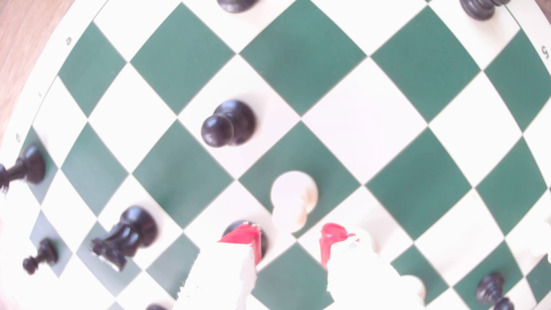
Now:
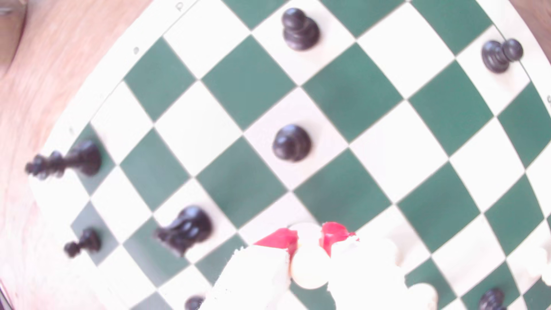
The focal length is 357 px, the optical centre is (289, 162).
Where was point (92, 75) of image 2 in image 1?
[31, 76]
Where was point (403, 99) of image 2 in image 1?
[365, 56]
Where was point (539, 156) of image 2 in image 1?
[538, 115]
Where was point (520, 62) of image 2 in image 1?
[506, 7]
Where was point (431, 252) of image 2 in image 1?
[414, 239]
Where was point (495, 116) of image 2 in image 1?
[482, 71]
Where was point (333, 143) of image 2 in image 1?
[282, 117]
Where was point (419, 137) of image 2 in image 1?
[389, 102]
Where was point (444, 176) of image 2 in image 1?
[424, 146]
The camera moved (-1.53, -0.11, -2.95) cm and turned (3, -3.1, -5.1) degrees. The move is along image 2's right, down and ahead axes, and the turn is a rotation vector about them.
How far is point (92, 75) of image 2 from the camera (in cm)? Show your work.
Match in image 1: (31, 76)
Lens distortion: too large to triangulate
Estimated depth ≈ 18.9 cm
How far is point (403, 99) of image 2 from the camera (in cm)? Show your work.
Match in image 1: (365, 56)
Lens distortion: too large to triangulate
Estimated depth ≈ 16.5 cm
